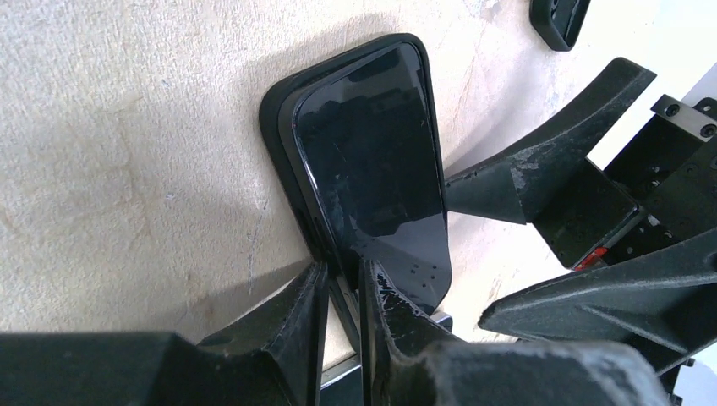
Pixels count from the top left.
measured fingertip distance to the black phone:
2.2 inches
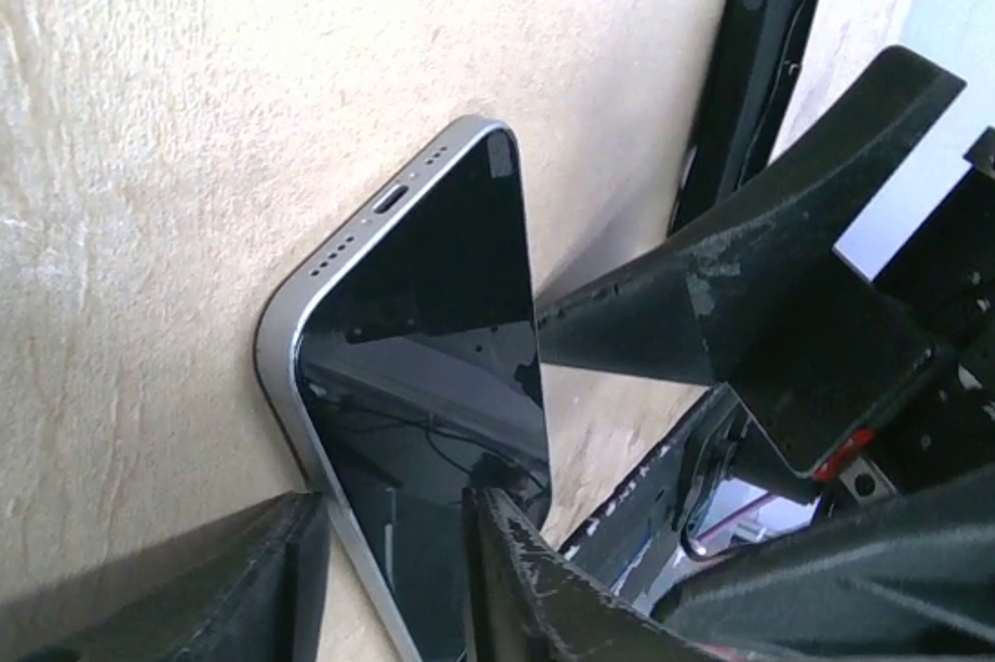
measured fingertip distance to the phone:
1.1 inches
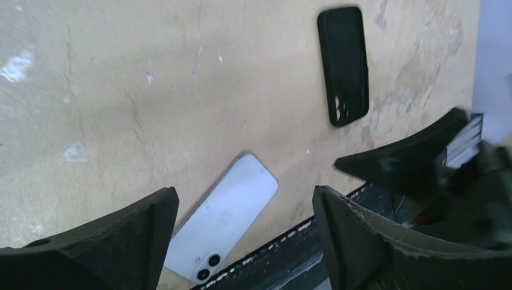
measured fingertip distance to the black phone case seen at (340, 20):
11.2 inches
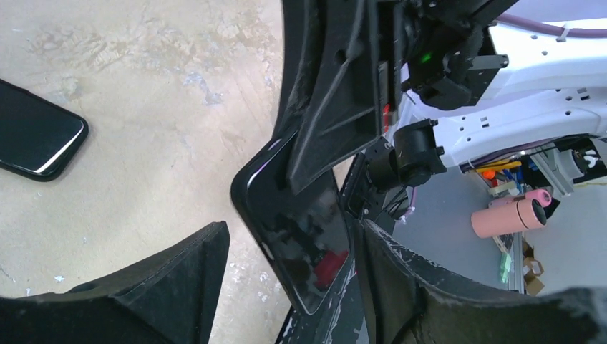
measured fingertip distance to the black phone case seen at (56, 168):
10.7 inches
